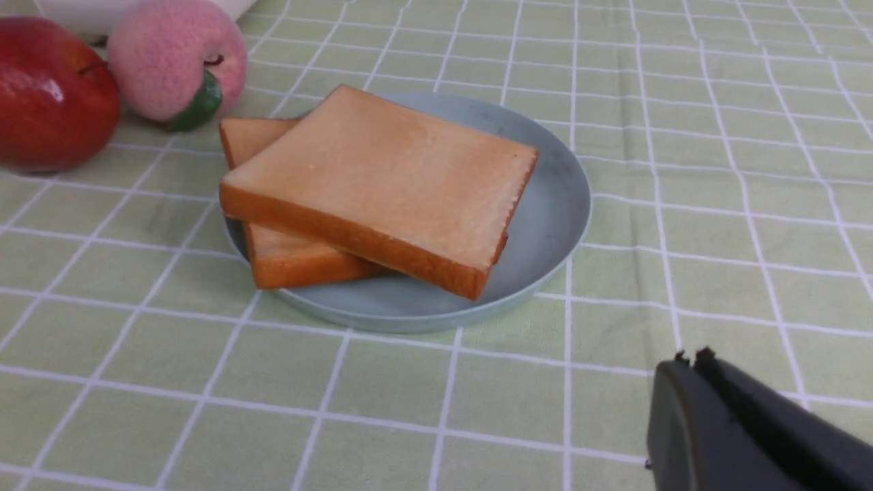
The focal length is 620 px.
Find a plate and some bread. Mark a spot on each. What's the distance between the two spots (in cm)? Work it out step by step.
Plate: pixel (392, 304), depth ~ 28.4 cm
Bread: pixel (395, 185), depth ~ 28.3 cm
Offset across the image ~ 5.5 cm
Depth offset = 28.4 - 28.3 = 0.1 cm
Straight-line distance = sqrt(offset across the image**2 + depth offset**2) = sqrt(5.5**2 + 0.1**2) = 5.5 cm
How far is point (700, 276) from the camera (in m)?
0.30
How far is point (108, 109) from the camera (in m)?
0.34
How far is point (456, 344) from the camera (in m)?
0.27
